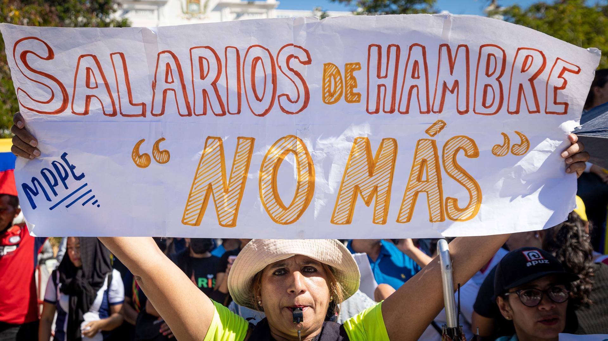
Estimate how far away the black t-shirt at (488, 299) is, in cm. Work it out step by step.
Edges: (491, 269), (511, 335)
Real size ≈ 36.8 cm
Size in pixels = sqrt((511 - 491)^2 + (335 - 269)^2) = 69 px
Focal length ≈ 510 px
Distance from the camera = focal length * real size / size in pixels = 510 * 36.8 / 69 = 272.0 cm
